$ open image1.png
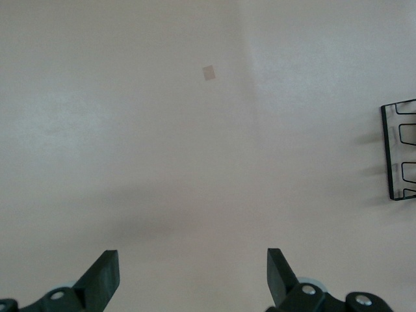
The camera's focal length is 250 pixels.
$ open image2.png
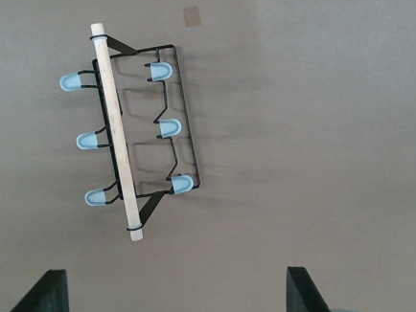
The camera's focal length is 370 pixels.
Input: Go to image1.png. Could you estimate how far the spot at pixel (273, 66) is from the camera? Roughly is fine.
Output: Estimated at 56 centimetres.
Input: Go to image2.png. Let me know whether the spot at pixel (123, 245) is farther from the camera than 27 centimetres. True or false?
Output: true
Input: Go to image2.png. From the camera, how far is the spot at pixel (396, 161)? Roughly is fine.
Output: Somewhere near 58 centimetres.
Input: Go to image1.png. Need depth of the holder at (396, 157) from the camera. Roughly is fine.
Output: Somewhere near 58 centimetres.
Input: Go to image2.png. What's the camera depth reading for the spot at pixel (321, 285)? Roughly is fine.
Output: Roughly 62 centimetres.
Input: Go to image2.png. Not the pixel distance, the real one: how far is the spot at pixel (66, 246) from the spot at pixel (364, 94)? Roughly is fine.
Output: About 54 centimetres apart.
